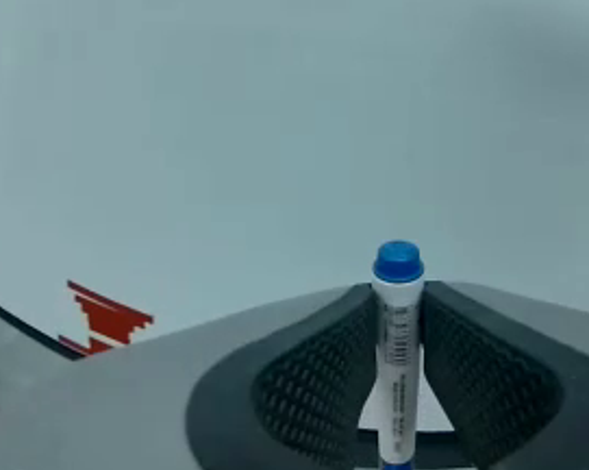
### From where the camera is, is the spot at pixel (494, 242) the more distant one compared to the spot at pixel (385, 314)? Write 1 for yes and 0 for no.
1

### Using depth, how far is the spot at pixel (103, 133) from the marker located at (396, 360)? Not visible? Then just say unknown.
378mm

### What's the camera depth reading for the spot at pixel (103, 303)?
399mm

